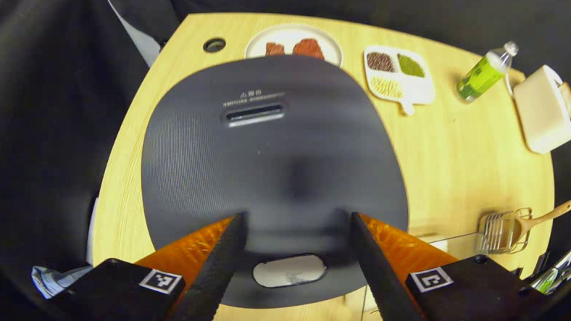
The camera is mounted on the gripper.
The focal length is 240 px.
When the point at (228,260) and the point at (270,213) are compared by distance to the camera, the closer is the point at (228,260).
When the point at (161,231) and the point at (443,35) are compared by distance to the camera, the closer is the point at (161,231).
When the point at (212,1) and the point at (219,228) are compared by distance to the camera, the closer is the point at (219,228).
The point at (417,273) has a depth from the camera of 7.0 cm.
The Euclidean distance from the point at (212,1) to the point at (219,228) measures 69.7 cm.
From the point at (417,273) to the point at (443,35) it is 71.3 cm.
